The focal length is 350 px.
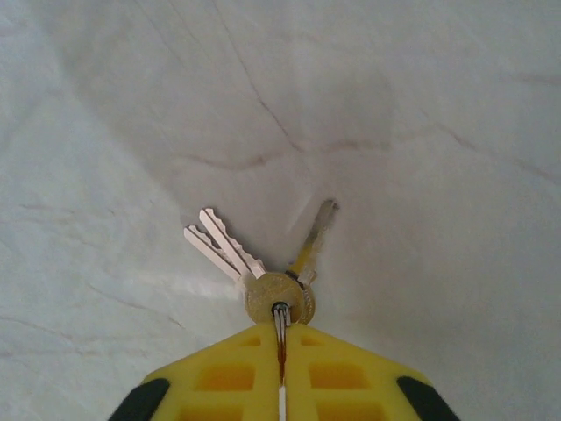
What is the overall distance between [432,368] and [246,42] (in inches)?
4.02

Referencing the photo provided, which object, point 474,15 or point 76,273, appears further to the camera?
point 76,273

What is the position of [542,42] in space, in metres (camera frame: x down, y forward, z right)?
(-0.037, 0.075, 0.058)

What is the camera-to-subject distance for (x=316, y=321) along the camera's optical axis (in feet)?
0.327

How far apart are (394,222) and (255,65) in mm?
53

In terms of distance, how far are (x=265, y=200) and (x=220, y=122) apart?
0.024 meters

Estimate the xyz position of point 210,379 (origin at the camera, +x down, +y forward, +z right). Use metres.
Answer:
(0.035, 0.072, -0.014)

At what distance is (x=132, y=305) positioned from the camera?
0.108 m

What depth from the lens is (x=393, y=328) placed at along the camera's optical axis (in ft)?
0.317

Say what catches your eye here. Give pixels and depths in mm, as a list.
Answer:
- key [279,298]: 96 mm

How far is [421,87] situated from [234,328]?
0.083m

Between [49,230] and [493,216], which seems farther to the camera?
[49,230]

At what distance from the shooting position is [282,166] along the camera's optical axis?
90 millimetres

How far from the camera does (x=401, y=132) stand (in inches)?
3.31

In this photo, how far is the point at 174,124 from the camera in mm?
92

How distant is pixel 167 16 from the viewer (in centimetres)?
8.6

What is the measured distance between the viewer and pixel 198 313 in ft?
0.345
